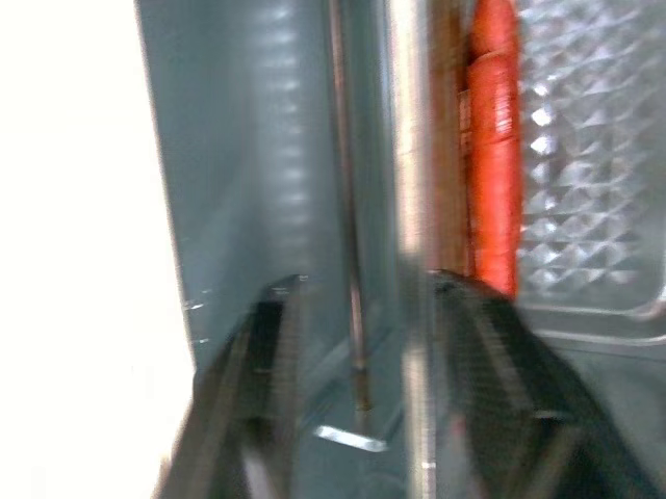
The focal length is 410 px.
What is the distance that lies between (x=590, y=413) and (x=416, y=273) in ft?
0.13

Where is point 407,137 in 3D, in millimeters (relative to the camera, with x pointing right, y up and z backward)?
(18, 24, -90)

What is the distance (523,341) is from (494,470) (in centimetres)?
2.2

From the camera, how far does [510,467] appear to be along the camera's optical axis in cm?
6.3

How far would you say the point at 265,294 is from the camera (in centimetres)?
8.5

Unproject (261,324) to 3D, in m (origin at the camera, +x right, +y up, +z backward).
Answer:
(-0.012, -0.014, -0.078)

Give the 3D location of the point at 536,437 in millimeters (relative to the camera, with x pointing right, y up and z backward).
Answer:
(31, -28, -61)

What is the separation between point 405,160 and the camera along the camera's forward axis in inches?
3.42

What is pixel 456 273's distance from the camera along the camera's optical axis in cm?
9.2

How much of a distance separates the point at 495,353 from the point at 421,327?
31mm

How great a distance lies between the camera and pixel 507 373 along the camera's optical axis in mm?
67

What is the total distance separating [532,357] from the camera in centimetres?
6.9

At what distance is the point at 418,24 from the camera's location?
0.09 metres

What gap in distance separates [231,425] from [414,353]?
2.39 inches

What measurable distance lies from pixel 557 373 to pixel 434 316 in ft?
0.11

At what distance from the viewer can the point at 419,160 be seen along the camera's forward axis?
8.5 cm

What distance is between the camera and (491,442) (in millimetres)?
68
